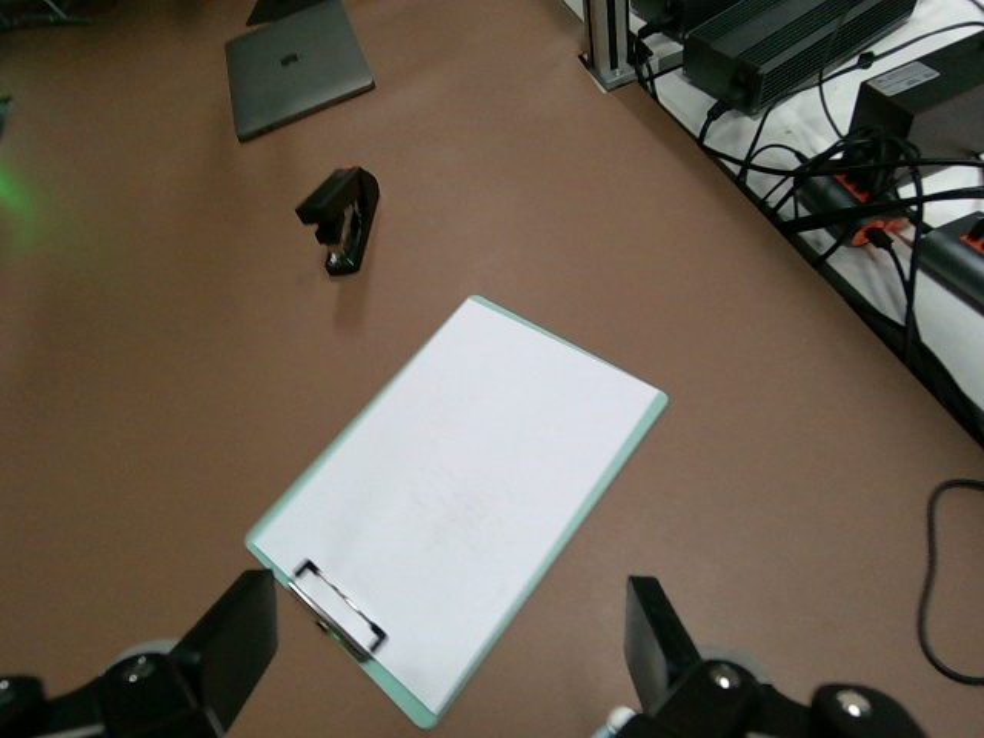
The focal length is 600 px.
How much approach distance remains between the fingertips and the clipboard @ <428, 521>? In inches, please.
11.9 in
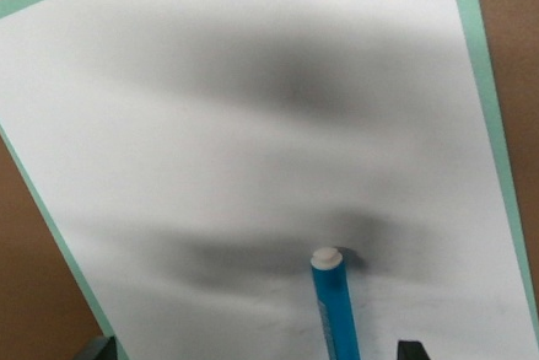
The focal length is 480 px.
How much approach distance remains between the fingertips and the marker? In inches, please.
2.3 in
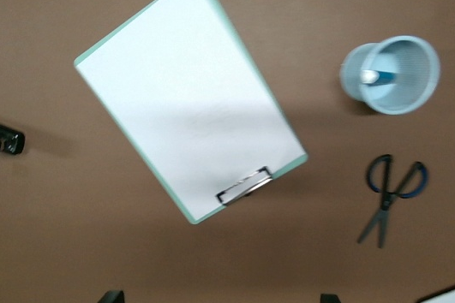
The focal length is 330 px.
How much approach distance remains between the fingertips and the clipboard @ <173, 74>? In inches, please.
13.6 in
